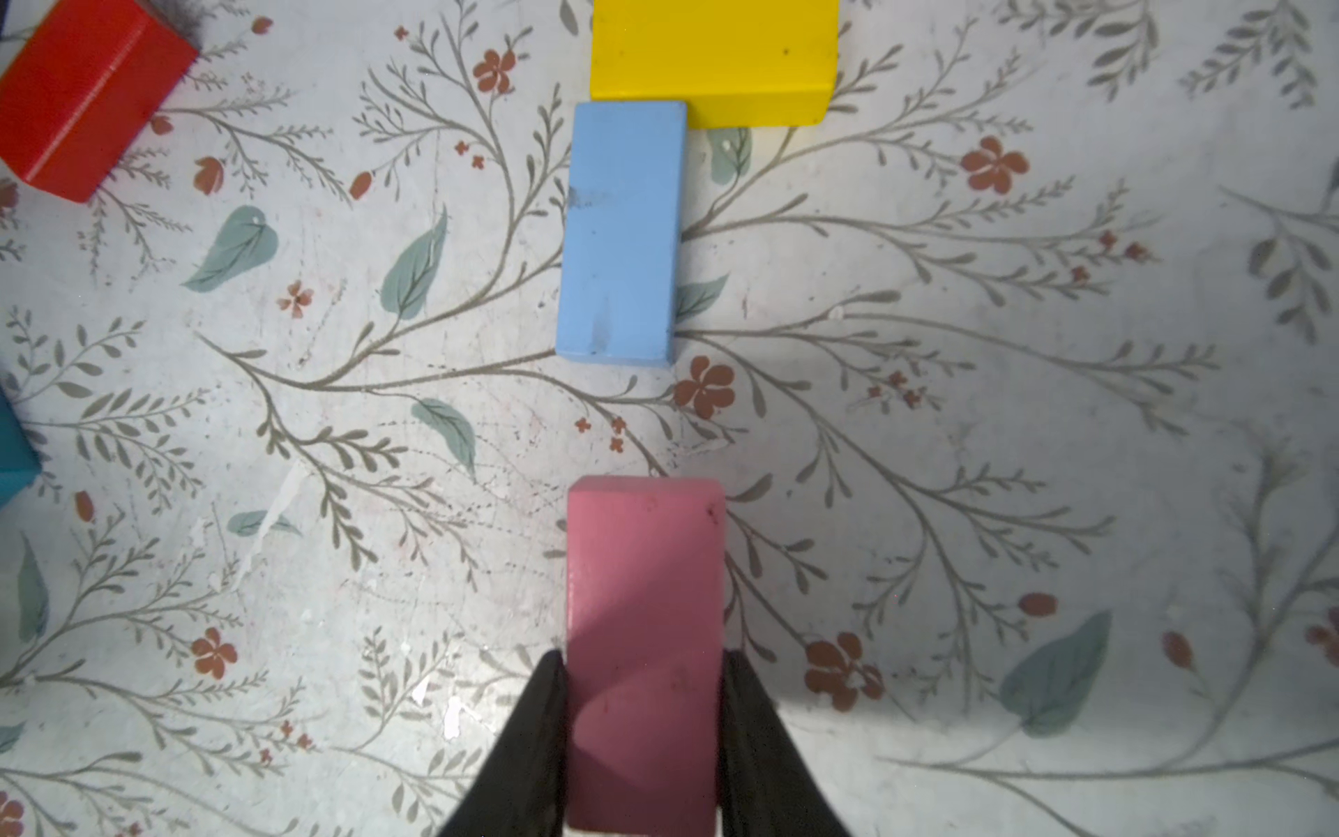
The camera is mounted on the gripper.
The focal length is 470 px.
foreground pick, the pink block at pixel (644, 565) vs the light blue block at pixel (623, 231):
pink block
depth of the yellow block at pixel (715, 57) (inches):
4.6
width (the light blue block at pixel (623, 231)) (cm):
2.9
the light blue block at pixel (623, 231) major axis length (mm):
62
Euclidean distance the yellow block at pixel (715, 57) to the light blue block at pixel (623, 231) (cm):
4.6
